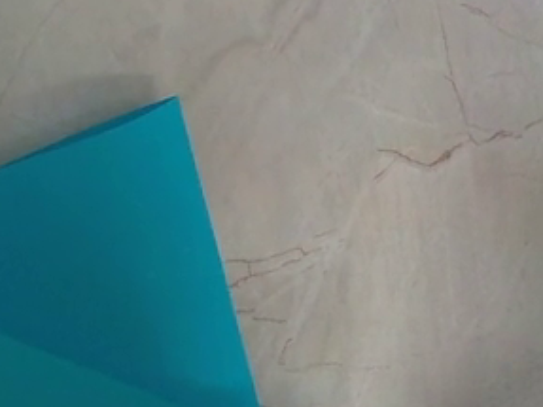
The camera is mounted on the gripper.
Report the point-to-point distance between the spot at pixel <284, 328> and the spot at pixel <193, 10>.
A. 9.9 centimeters B. 3.0 centimeters C. 5.4 centimeters D. 18.0 centimeters
Answer: C.
Next, the distance between the spot at pixel <511, 95> and the spot at pixel <394, 320>.
A. 11.6 centimeters B. 3.4 centimeters C. 6.3 centimeters
Answer: C.
please estimate depth for the spot at pixel <394, 320>
A. 15.1 centimeters B. 27.8 centimeters
Answer: A.
Is it the spot at pixel <511, 95> or the spot at pixel <95, 55> that's farther from the camera?
A. the spot at pixel <95, 55> B. the spot at pixel <511, 95>
Answer: B.
What's the camera's distance to the spot at pixel <318, 320>?
A. 20.6 centimeters B. 13.3 centimeters
Answer: B.
